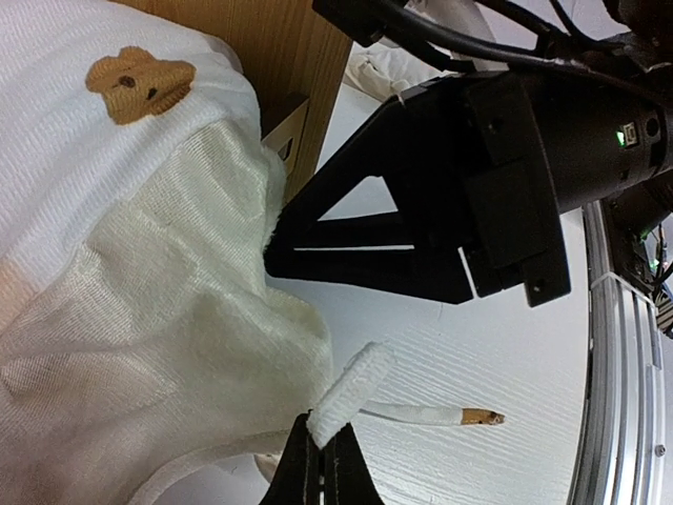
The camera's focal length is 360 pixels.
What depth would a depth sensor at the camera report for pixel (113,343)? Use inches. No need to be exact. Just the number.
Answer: 3
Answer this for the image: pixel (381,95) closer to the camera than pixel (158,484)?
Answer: No.
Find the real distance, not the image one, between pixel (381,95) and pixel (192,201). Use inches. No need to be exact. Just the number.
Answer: 13
